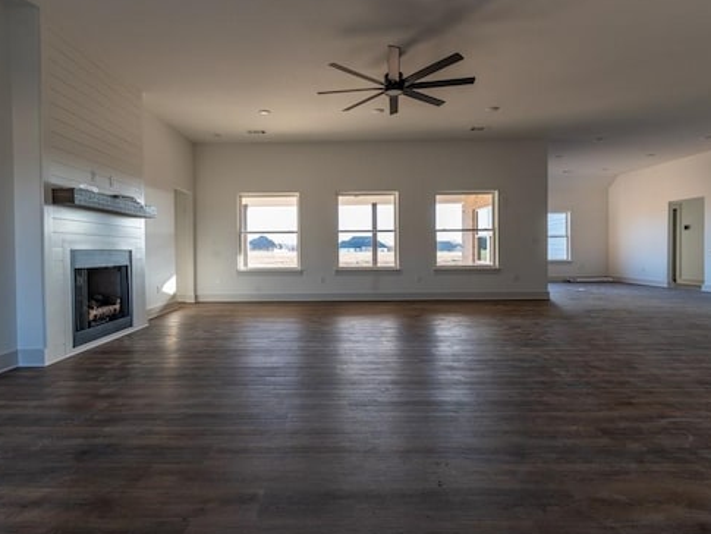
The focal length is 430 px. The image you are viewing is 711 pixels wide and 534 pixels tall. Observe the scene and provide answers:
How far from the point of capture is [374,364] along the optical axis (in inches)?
150

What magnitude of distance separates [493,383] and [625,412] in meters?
0.82

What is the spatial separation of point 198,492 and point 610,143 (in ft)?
31.8

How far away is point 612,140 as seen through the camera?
8.58m

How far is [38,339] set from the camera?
367 centimetres

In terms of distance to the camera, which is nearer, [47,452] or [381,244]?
[47,452]

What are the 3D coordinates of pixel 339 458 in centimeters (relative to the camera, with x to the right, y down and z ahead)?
(-8, 90, 206)

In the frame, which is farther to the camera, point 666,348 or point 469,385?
point 666,348

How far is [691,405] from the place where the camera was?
2.82 metres

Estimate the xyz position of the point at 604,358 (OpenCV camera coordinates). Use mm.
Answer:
(2219, 816, 4017)

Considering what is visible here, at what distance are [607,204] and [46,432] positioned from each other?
14.3m

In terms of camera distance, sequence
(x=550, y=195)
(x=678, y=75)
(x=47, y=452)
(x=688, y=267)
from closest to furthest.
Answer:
(x=47, y=452)
(x=678, y=75)
(x=688, y=267)
(x=550, y=195)

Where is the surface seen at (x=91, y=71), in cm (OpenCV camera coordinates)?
(-281, -208, 438)

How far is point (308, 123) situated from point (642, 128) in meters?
5.82

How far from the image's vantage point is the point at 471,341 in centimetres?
481

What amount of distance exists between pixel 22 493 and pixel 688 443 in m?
3.08

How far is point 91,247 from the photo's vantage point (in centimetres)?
440

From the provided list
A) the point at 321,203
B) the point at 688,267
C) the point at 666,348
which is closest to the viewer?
the point at 666,348

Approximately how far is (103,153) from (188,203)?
355 centimetres

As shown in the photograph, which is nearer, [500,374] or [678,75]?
[500,374]

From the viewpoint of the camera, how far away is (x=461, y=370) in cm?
362

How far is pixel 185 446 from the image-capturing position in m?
2.16

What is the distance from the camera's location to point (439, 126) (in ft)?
24.7
